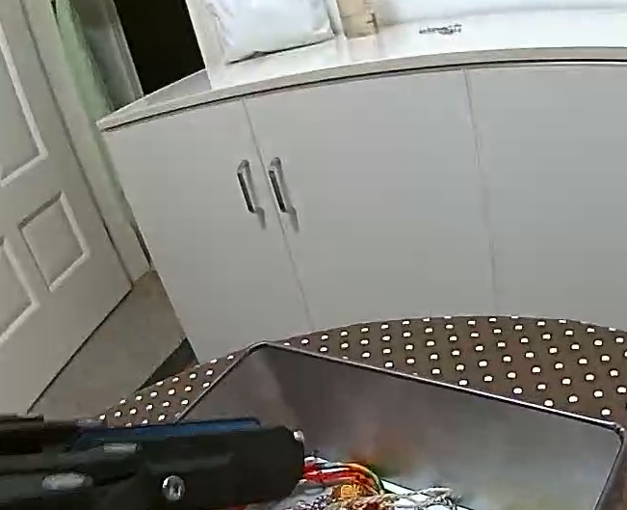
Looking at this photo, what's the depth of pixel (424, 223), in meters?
It's roughly 0.871 meters from the lens.
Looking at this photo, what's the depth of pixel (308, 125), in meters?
It's roughly 0.894 meters from the lens.
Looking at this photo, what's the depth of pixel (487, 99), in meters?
It's roughly 0.727 meters from the lens.
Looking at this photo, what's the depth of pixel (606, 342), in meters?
It's roughly 0.261 meters from the lens.
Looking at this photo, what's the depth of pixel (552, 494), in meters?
It's roughly 0.165 meters from the lens.
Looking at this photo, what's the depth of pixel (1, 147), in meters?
It's roughly 1.753 meters from the lens.
